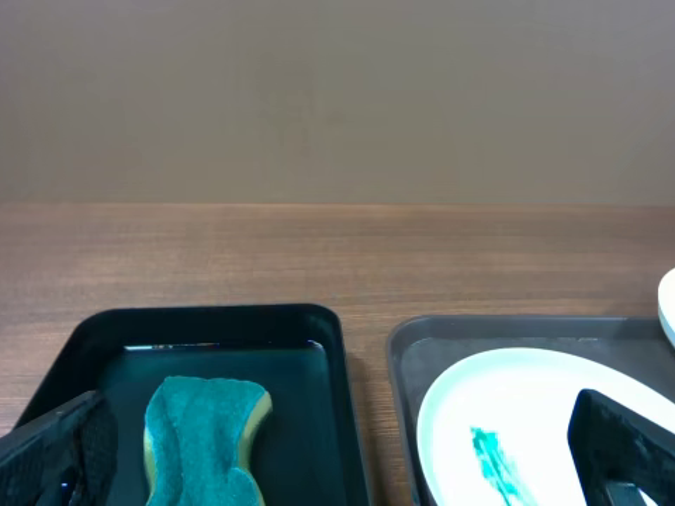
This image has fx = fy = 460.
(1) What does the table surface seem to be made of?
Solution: Wood or wood-look laminate
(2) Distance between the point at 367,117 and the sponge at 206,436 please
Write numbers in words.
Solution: sixteen inches
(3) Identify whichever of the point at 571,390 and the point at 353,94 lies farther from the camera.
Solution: the point at 353,94
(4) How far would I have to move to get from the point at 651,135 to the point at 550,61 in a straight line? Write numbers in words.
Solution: eight inches
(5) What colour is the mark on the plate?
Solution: Teal green
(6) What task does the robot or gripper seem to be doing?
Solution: It seems to be cleaning a stained plate.
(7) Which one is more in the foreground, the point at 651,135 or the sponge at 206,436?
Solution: the sponge at 206,436
